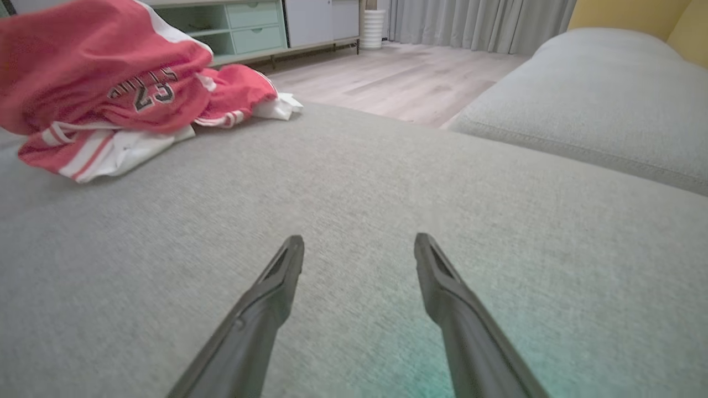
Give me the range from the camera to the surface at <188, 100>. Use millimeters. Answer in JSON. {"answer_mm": 268}
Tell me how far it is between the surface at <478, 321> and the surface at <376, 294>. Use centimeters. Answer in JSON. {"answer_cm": 6.3}
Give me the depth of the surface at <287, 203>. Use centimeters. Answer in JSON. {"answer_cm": 18.3}
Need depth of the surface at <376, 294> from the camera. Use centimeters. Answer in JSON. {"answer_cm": 12.7}
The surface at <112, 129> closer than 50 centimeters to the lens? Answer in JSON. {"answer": true}
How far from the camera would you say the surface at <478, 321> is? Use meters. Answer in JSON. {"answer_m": 0.068}
